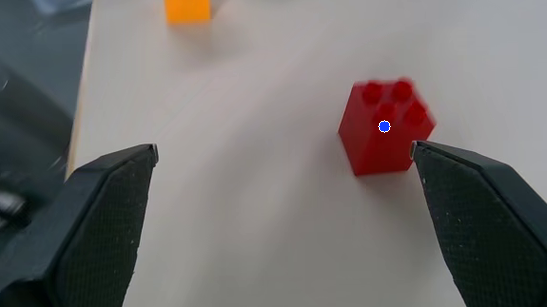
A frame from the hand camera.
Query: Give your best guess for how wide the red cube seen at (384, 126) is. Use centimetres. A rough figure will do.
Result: 5
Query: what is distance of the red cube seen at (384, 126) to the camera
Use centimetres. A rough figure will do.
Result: 17
